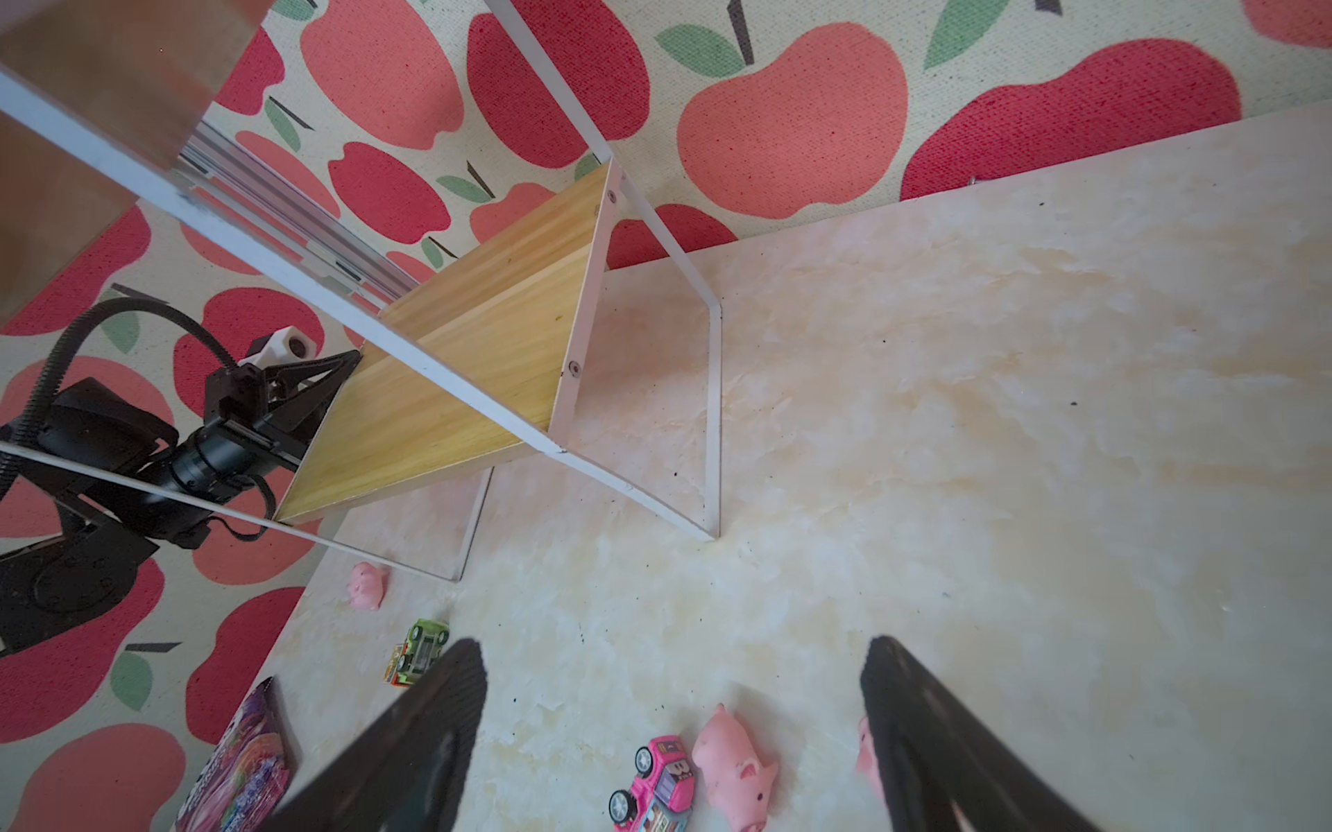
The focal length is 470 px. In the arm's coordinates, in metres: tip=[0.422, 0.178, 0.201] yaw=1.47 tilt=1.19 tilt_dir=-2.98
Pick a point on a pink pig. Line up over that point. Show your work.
Pink pig: pixel (737, 781)
Spot straight below the gripper: (885, 737)
Gap right in the image: about -0.066 m
Gap up in the image: about -0.017 m
Image right, in the arm's axes = (cos(yaw), sin(yaw)) = (cos(1.47), sin(1.47)) = (0.101, 0.995)
Image up, in the arm's axes = (-sin(yaw), cos(yaw)) = (-0.995, 0.101)
Move = gap right * image right + gap up * image up = -0.066 * (0.101, 0.995) + (-0.017) * (-0.995, 0.101) = (0.010, -0.067) m
Target = tip + move = (0.422, 0.178) + (0.010, -0.067) = (0.432, 0.111) m
Length of the move = sqrt(0.010^2 + (-0.067)^2) = 0.068 m
Lined up already (within 0.02 m)? 0.068 >= 0.02, so no
